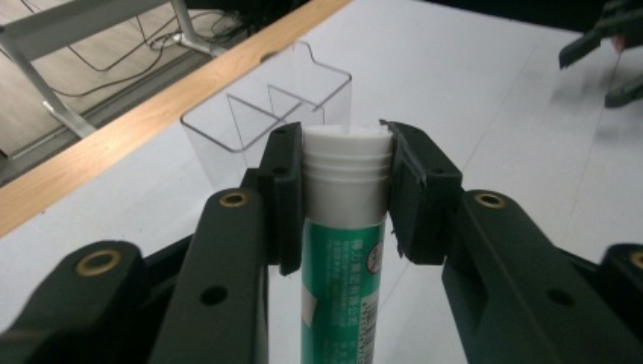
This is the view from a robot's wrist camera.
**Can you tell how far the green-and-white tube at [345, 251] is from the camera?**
Maybe 4.0 inches.

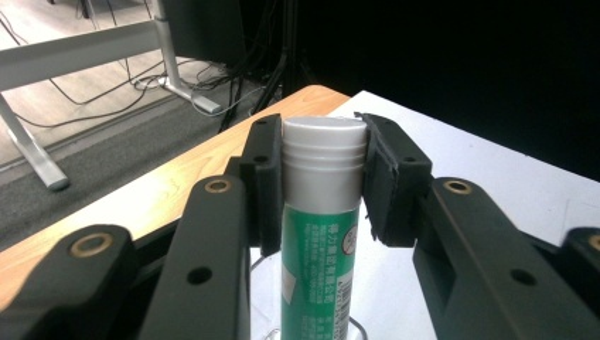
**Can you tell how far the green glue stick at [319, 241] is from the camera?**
Maybe 4.1 inches.

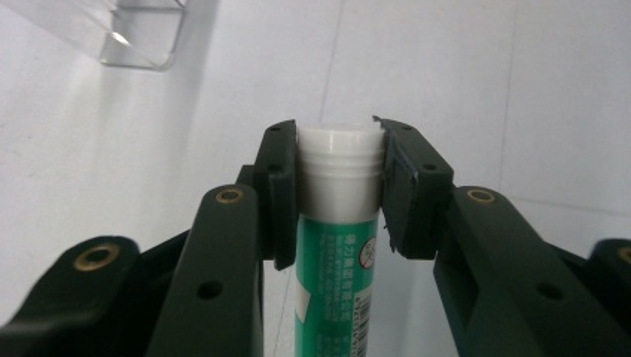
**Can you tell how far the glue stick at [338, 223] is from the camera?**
Maybe 3.9 inches.

